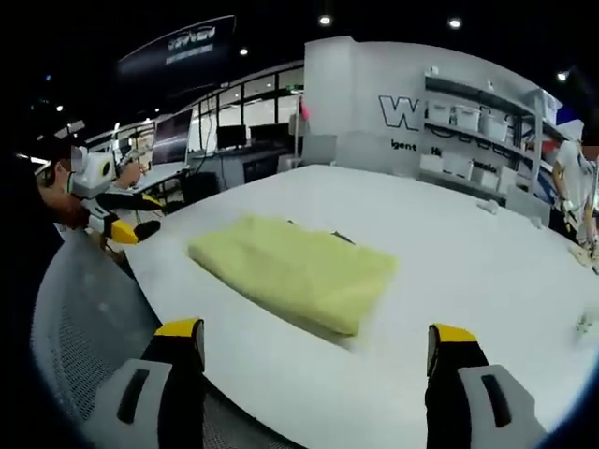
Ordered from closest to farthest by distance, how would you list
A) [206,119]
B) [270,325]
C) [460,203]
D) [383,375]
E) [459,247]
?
[383,375], [270,325], [459,247], [460,203], [206,119]

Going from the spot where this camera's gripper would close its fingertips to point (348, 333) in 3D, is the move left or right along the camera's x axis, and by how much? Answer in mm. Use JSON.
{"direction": "right", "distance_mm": 33}

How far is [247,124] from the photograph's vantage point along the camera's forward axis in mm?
3854

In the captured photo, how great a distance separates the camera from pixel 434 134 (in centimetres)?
201.3

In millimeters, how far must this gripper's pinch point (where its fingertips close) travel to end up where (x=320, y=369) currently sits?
97

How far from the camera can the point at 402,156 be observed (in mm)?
2361

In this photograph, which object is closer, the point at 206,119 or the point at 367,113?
the point at 367,113

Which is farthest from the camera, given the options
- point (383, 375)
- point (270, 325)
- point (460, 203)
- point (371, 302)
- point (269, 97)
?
point (269, 97)

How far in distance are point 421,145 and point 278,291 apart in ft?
9.068

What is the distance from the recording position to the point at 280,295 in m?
0.254

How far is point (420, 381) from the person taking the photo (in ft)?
0.469

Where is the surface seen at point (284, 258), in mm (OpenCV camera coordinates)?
(-44, 41, 325)

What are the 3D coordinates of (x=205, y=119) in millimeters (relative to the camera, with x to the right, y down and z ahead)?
(-3002, -3282, 4363)

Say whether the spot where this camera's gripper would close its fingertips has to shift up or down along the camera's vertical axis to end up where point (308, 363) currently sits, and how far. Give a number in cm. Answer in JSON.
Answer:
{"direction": "down", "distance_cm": 8.3}

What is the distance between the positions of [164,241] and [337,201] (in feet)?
1.705

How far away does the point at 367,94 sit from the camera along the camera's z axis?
219.6 centimetres

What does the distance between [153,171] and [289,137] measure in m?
2.393

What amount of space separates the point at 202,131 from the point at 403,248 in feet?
20.246

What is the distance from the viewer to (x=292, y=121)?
8.317 feet

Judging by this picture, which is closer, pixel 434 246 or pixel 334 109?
pixel 434 246

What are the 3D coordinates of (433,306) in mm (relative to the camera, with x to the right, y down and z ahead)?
(182, 107, 238)

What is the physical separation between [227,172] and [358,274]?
2425 mm

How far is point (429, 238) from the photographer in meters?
0.417

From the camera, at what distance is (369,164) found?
1581mm

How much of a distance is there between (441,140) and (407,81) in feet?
3.112

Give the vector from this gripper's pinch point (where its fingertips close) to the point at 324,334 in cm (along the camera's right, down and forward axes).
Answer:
(0.5, 6.4, 8.5)

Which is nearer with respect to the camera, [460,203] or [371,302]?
[371,302]
